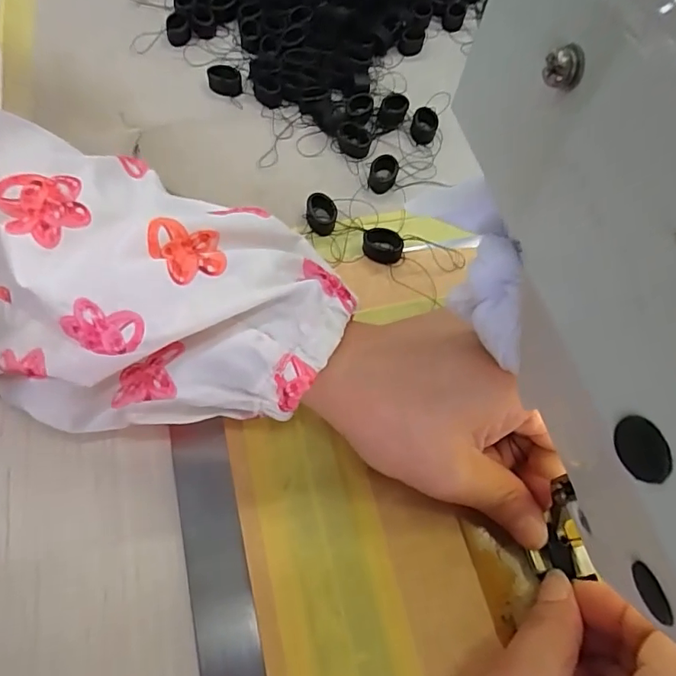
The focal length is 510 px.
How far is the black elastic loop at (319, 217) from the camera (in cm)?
26.2
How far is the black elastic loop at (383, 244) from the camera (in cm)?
25.7
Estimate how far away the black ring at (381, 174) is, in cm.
28.0
